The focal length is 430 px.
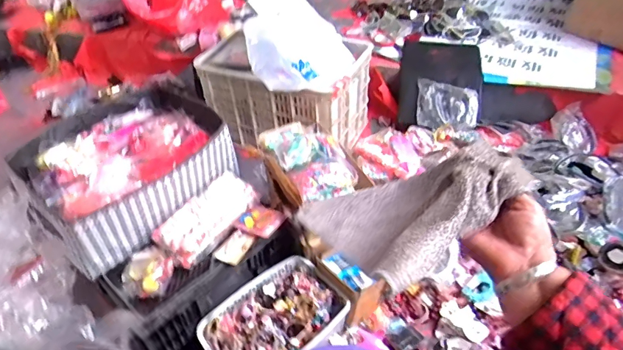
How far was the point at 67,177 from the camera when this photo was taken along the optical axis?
887 mm

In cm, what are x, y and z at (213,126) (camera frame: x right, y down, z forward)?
(-23.4, -11.7, 102.0)

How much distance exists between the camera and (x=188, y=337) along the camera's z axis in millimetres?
881

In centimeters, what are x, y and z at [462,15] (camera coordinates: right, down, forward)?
(63.2, -66.9, 178.6)

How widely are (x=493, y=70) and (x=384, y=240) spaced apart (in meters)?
1.359

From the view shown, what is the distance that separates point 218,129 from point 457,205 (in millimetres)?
724

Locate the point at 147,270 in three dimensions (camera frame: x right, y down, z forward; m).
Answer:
(-0.326, 0.191, 0.848)

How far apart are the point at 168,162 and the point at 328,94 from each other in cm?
50.8

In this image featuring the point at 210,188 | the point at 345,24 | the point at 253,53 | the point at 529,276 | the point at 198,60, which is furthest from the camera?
the point at 345,24

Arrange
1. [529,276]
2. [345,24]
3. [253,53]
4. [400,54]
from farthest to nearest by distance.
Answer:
[345,24]
[400,54]
[253,53]
[529,276]

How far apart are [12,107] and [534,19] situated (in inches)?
88.45

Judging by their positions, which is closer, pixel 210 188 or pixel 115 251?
pixel 115 251

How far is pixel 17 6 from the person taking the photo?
7.358 ft

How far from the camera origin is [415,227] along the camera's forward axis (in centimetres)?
40.6

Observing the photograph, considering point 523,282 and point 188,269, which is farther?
point 188,269

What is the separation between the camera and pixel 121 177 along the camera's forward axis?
2.890ft

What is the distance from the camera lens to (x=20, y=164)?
0.926 meters

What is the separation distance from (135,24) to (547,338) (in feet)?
6.356

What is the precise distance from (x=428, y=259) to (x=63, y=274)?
100.1 centimetres

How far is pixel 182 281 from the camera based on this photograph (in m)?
0.877

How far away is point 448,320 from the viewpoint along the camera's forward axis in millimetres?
961

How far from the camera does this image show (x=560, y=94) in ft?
4.632
